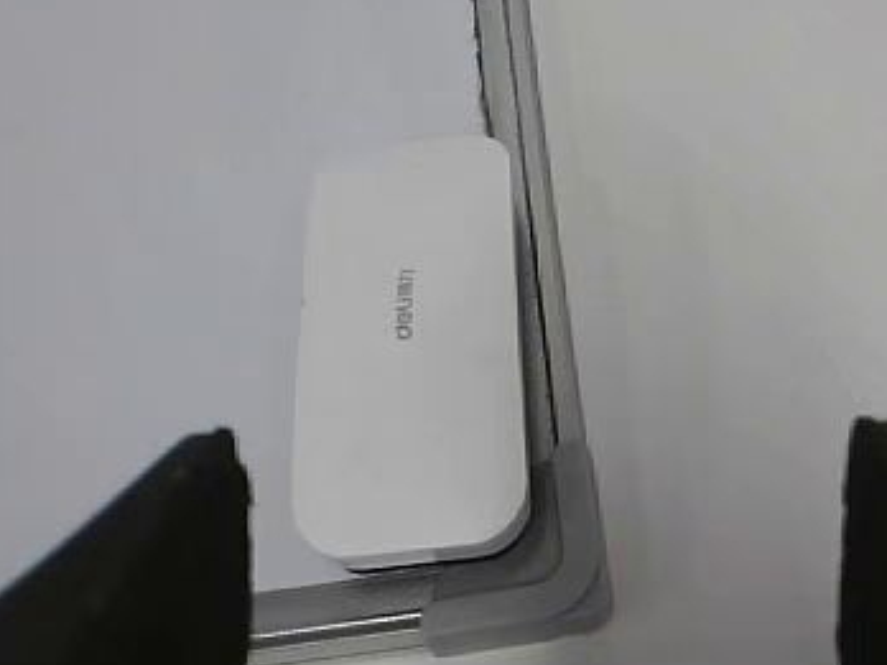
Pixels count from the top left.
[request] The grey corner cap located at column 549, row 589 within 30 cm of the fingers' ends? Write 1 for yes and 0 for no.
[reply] 1
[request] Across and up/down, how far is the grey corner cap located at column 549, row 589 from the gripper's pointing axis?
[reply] right by 0.5 cm / down by 13.5 cm
